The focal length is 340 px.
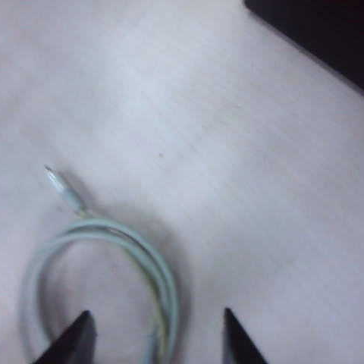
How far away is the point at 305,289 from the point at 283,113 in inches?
3.13

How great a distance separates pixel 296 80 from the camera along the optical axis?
0.16 meters

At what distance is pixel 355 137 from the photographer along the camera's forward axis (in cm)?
15.0

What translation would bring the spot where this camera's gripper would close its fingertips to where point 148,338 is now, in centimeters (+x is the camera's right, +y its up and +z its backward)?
(-1.0, -3.3, -6.1)

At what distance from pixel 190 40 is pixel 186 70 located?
17mm

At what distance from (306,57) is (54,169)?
143 millimetres

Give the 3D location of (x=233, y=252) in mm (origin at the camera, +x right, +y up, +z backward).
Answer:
(23, -32, -155)

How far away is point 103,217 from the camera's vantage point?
0.18 m

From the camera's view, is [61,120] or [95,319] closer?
[95,319]

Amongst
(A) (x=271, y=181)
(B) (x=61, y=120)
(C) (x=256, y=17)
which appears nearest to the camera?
(A) (x=271, y=181)

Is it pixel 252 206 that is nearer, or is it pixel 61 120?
pixel 252 206

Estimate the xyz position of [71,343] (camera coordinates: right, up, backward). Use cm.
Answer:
(-2.6, -3.7, -8.2)

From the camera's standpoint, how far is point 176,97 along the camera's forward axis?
181 millimetres

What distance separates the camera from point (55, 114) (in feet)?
0.66

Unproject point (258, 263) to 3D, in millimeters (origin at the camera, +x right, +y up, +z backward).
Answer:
(34, -36, -151)

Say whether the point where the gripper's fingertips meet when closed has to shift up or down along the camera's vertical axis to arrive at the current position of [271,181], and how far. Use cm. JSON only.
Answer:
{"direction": "up", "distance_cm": 3.7}

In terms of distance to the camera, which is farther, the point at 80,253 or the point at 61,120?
the point at 61,120

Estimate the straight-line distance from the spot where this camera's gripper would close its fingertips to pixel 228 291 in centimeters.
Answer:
6.3

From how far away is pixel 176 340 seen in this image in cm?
15.4

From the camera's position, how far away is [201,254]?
0.521 ft

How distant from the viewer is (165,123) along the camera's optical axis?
0.588 feet

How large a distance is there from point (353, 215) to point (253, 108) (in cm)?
6.6

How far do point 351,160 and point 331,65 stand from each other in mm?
45

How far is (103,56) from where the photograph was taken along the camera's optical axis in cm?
20.1

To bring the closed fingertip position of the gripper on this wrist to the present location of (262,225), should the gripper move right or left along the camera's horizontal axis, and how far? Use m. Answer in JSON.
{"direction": "right", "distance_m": 0.042}

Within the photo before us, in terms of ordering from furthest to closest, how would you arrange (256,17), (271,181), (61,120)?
(61,120), (256,17), (271,181)

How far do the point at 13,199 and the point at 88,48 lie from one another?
0.10 metres
